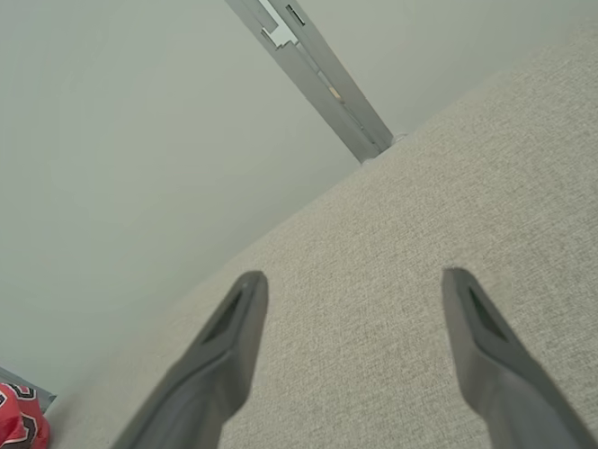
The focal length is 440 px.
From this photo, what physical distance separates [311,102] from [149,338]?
43.6cm

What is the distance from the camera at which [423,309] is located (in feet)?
0.803

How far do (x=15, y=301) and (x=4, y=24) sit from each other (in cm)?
56.1

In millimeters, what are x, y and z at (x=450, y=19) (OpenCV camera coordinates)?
(226, -306, 656)

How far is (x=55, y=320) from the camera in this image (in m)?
0.995

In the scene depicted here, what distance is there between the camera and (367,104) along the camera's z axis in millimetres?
732

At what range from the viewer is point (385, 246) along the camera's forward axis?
1.019 feet

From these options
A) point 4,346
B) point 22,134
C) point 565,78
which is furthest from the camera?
point 4,346

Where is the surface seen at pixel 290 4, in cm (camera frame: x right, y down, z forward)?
(-1.1, -31.7, 65.6)

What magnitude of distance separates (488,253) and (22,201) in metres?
0.847

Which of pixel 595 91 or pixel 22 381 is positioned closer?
pixel 595 91

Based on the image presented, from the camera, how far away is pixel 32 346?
103.8 cm

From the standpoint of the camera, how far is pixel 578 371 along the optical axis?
0.547ft

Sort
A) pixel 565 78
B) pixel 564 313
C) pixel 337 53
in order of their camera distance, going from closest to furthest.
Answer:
pixel 564 313 → pixel 565 78 → pixel 337 53

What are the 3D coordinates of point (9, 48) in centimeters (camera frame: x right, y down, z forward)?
(-42.8, -26.1, 69.8)

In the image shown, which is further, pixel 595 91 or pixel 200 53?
pixel 200 53

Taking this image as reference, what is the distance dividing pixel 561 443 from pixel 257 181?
761mm

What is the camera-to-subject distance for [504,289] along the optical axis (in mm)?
216

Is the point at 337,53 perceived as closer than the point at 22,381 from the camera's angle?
Yes

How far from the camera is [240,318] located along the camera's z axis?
3.61 inches

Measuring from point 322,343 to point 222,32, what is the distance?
54.9 cm

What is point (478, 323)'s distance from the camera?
85 mm

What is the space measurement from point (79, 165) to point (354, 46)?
503mm
